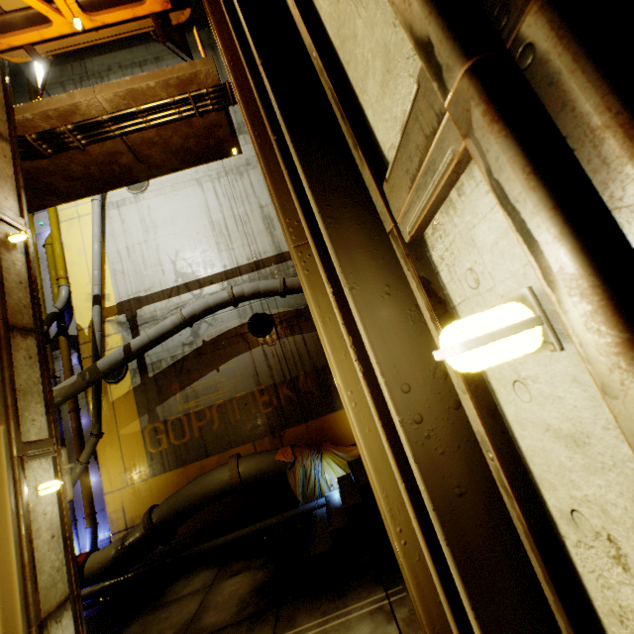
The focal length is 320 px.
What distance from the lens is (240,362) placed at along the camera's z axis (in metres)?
9.84

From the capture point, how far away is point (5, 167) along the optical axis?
14.5ft

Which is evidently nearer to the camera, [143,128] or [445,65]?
[445,65]

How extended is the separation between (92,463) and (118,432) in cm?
138

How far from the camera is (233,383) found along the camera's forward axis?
968cm

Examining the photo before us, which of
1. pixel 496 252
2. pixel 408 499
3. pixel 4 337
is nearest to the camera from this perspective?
pixel 496 252

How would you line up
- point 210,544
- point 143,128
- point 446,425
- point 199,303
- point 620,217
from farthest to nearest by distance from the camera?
point 199,303 > point 210,544 > point 143,128 > point 446,425 > point 620,217

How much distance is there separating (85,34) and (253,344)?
744 centimetres

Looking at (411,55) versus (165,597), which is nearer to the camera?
(411,55)

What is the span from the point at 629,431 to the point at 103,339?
1198cm

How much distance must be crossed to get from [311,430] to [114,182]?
7926 millimetres

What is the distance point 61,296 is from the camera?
993cm

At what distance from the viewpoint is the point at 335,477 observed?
25.7 ft

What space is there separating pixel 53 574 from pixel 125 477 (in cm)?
674

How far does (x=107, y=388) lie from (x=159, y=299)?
3.10m

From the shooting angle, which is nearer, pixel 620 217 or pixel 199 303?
pixel 620 217

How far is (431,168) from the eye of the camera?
727mm

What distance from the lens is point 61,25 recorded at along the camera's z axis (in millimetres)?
4152

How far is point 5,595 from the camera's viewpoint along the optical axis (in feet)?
9.12

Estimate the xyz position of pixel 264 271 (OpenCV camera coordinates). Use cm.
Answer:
(-173, -150, 1056)

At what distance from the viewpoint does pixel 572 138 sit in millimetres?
462

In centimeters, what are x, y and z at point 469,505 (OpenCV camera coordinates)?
(46, 57, 97)

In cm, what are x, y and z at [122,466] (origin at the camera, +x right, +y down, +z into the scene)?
(-560, 429, 912)
